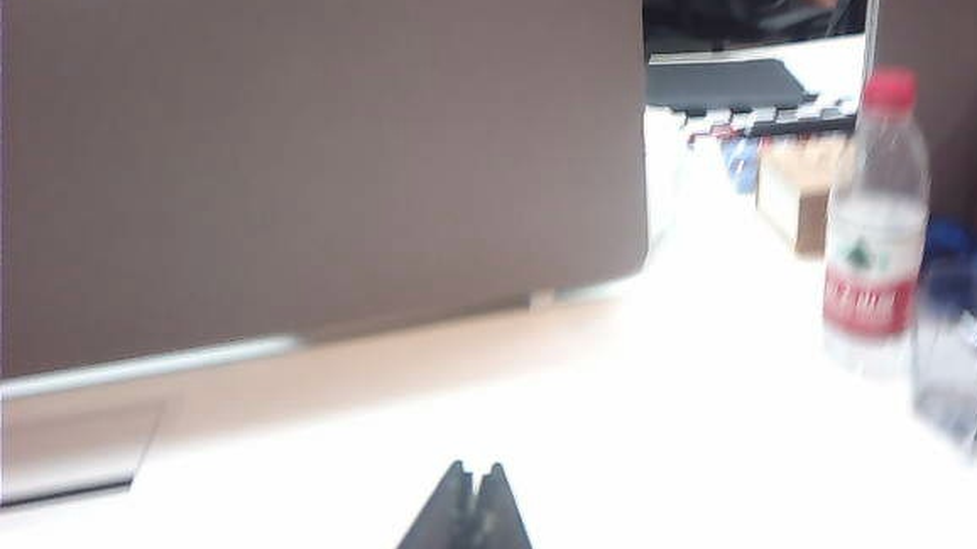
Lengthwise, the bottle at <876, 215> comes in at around 9.2 in.
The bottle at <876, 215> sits 22.3 in from the camera.
